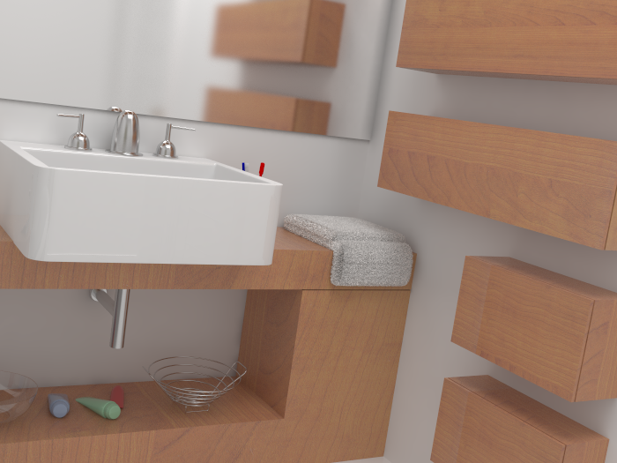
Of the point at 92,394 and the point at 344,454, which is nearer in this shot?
the point at 92,394

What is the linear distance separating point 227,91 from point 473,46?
31.3 inches

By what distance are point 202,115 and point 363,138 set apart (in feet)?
2.08

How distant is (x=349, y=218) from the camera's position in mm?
2754

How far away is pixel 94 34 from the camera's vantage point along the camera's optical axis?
7.37 feet

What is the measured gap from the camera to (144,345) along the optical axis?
2557 millimetres

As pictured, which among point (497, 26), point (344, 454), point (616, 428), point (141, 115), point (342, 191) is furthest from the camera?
point (342, 191)

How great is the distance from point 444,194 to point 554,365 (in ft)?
1.90

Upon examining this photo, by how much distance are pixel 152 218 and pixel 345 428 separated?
1.10 m

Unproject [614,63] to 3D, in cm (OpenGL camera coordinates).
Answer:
(69, 38, -178)

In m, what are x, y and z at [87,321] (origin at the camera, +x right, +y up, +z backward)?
(-0.69, -0.28, -2.44)

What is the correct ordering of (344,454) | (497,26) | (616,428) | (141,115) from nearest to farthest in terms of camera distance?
1. (616,428)
2. (497,26)
3. (141,115)
4. (344,454)

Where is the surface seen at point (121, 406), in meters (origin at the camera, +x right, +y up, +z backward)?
(-0.56, -0.53, -2.34)

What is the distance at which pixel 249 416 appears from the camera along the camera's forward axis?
244 centimetres

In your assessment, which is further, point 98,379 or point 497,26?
point 98,379

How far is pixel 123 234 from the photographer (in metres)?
1.86

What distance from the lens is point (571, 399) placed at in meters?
1.86

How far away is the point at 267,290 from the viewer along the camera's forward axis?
8.47ft

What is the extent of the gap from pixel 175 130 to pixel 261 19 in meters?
0.46

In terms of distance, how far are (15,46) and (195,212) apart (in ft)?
2.44

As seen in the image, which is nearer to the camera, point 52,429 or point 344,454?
point 52,429

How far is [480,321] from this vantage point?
6.92ft

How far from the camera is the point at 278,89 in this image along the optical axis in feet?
8.52
